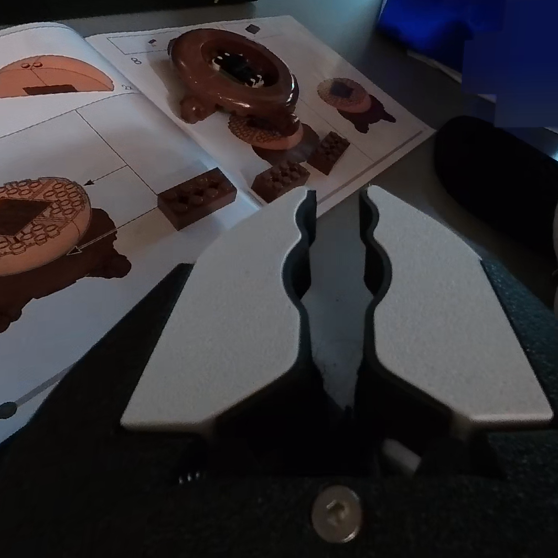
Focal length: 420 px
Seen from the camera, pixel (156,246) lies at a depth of 19.4 centimetres.
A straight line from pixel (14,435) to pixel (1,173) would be 10.8 centimetres long.
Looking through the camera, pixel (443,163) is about 29.8 centimetres away.
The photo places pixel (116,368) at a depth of 8.0 centimetres.
